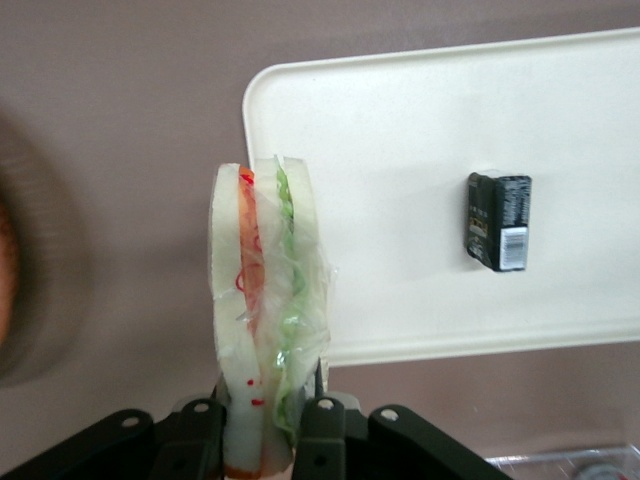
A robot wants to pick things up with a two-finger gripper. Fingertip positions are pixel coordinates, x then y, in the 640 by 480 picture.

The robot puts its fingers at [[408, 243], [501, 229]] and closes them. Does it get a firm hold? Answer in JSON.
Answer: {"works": false, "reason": "finger_hits_object"}

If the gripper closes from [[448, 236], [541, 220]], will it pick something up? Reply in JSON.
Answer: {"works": true}

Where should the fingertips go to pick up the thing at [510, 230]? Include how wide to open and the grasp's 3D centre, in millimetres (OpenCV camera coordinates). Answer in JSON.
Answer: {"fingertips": [[484, 268], [506, 164]], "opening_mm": 87, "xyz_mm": [141, -22, 316]}

